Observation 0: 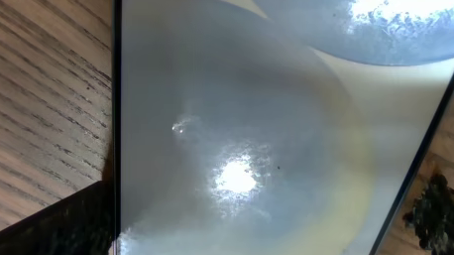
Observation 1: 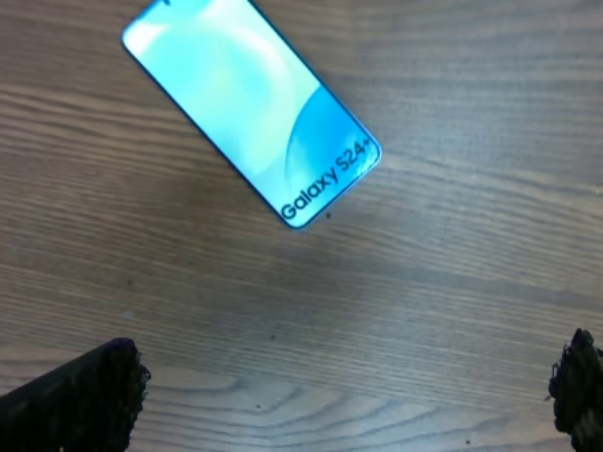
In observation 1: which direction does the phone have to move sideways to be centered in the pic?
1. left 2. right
2.
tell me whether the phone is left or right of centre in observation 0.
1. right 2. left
1.
